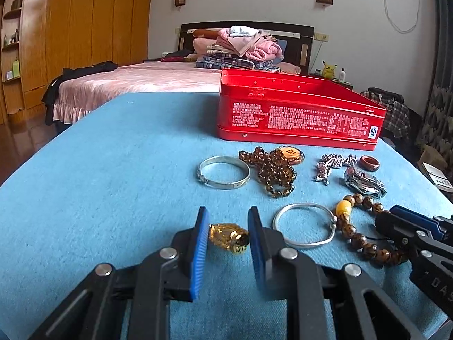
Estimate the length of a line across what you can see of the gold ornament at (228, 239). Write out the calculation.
True size ≈ 1.5 cm
Edge pixels: (228, 223), (228, 251)
Size in pixels = 251 − 223 = 28 px
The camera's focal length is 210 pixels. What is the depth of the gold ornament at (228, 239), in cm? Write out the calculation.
Distance = focal length × true size / size in pixels = 210 × 1.5 / 28 = 11.2 cm
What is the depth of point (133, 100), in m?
0.429
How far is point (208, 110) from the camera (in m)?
0.374
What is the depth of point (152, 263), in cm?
6.4
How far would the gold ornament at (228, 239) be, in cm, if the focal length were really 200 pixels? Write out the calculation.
Distance = focal length × true size / size in pixels = 200 × 1.5 / 28 = 10.7 cm
